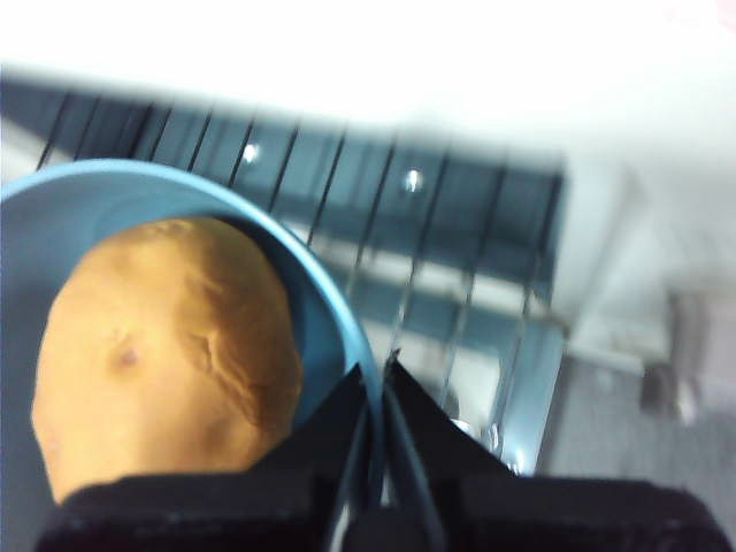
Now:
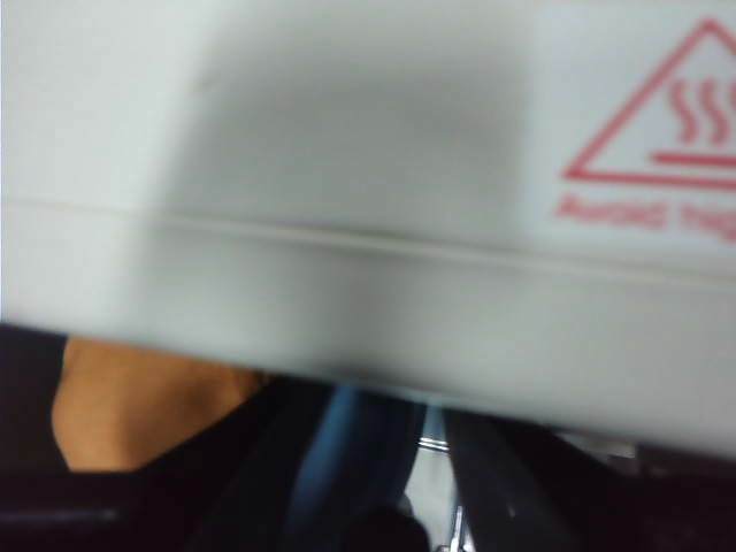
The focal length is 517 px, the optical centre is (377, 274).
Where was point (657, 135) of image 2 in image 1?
out of view
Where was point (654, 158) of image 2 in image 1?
out of view
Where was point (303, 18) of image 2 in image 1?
out of view
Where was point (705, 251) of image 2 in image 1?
out of view
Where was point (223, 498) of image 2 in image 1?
on the gripper
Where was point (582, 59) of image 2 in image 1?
out of view
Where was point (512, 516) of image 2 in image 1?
on the gripper
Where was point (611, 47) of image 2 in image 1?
out of view
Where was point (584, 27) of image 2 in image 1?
out of view
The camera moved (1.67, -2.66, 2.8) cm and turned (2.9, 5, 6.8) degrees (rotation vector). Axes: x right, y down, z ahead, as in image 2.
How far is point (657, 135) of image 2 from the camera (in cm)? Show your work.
Match in image 1: out of view, so can't triangulate
Depth: about 7.2 cm
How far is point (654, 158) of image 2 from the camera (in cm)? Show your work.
Match in image 1: out of view, so can't triangulate
Depth: about 7.2 cm
